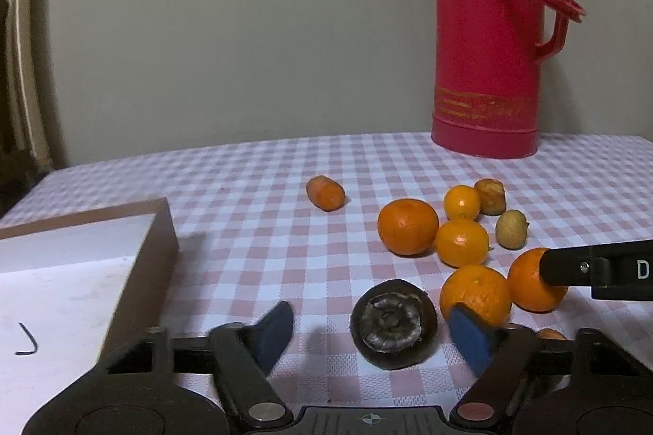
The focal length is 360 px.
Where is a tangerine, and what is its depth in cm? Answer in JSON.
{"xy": [407, 223], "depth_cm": 23.1}
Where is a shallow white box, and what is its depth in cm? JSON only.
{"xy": [76, 284], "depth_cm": 20.2}
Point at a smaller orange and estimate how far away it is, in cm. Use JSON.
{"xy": [531, 294], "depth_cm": 18.2}
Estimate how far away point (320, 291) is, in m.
0.216
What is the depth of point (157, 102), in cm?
48.1
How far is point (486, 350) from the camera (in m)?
0.101
